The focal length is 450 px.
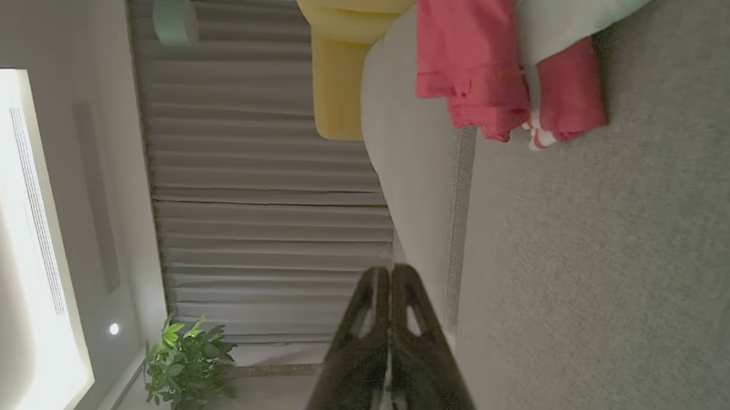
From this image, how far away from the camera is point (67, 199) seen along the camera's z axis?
3.130m

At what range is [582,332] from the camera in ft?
0.625

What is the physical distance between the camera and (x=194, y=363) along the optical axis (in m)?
3.236

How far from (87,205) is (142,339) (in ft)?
4.515

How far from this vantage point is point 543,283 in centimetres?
22.9

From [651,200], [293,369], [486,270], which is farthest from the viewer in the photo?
[293,369]

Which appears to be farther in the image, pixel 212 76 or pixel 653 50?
pixel 212 76

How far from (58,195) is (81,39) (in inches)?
43.62

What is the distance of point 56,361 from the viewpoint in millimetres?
2934

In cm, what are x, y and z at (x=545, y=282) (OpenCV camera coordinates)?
(9.4, 4.0, 22.7)

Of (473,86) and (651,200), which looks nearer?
(651,200)

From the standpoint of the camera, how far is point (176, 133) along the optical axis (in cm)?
364.7

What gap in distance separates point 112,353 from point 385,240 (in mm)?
2384

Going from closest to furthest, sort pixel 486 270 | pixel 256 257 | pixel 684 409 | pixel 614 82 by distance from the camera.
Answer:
1. pixel 684 409
2. pixel 614 82
3. pixel 486 270
4. pixel 256 257

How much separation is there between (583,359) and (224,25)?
3711 millimetres

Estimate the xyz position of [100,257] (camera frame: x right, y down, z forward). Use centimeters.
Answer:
(-201.4, 40.5, 348.7)

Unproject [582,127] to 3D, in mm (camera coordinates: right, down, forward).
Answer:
(91, -33, 188)

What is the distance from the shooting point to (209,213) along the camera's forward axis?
382.7cm

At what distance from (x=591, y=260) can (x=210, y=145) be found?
376.0cm

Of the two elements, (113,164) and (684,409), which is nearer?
(684,409)

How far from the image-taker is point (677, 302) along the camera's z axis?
140mm

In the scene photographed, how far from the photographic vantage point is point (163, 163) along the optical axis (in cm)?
370.8

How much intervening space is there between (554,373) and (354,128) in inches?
109.93
